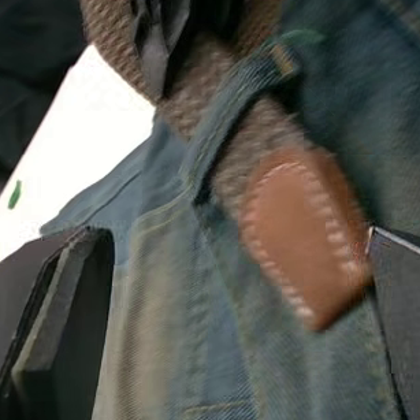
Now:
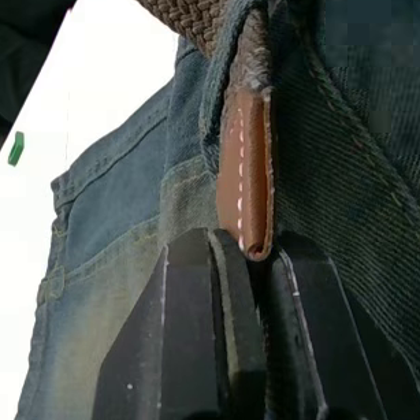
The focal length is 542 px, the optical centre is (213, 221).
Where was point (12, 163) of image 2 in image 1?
[11, 207]
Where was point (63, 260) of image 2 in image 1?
hidden
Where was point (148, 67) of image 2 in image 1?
[133, 123]
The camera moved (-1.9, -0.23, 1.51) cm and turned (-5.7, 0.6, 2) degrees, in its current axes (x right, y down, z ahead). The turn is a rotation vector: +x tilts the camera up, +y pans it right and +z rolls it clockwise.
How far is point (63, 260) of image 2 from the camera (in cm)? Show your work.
Match in image 1: hidden, so can't triangulate
Depth ≈ 35.4 cm
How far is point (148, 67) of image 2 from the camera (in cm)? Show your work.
Match in image 1: (133, 123)
Lens distortion: small
Without the rotation = (133, 123) rotated by (5.7, -0.6, -2) degrees = (121, 69)
Shift in x = 121 - 148 = -27 px
Pixels from centre = 121 - 213 = -92 px
Depth = (focal length × move right - pixels from centre × move ahead) / shift = (542 × (-1.9) - (-92) × 1.51) / (-27) = (-1029.8 - (-138.92)) / (-27) = -890.88 / (-27) = 33.0 cm
